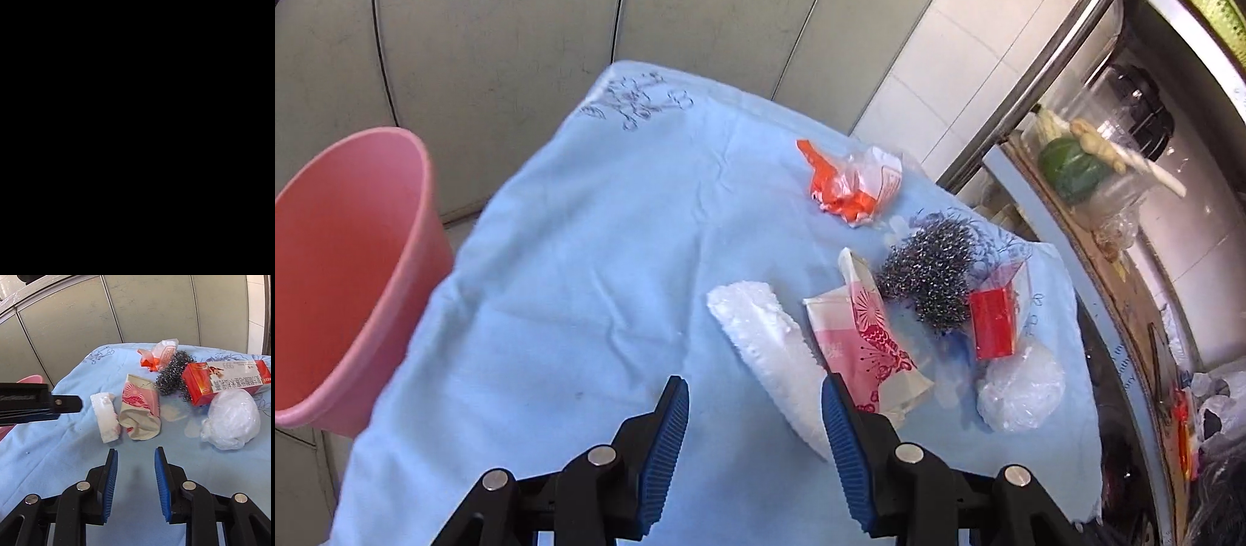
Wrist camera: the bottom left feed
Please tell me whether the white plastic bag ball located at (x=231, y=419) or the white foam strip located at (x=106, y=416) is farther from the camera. white foam strip
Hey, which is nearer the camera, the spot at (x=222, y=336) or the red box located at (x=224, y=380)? red box located at (x=224, y=380)
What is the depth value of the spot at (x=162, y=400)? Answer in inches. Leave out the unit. 9.6
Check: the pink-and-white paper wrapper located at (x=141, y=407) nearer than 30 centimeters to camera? Yep.
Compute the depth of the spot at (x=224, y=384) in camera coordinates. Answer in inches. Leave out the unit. 6.7
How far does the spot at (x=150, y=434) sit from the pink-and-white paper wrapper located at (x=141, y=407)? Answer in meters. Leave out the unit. 0.033
